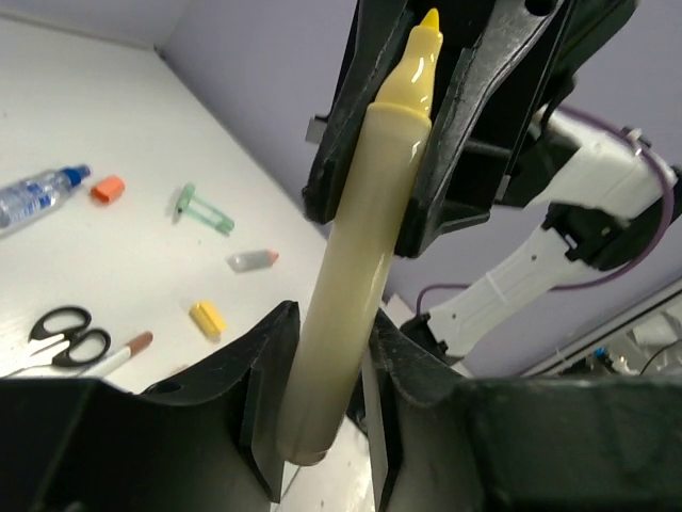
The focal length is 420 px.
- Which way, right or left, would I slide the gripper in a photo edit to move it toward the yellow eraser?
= left
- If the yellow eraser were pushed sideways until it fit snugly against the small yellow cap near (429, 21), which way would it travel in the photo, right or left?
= right
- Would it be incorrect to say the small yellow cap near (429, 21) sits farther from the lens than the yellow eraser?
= yes
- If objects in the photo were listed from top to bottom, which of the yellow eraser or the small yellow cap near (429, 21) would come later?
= the yellow eraser
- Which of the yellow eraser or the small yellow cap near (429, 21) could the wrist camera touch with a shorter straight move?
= the small yellow cap
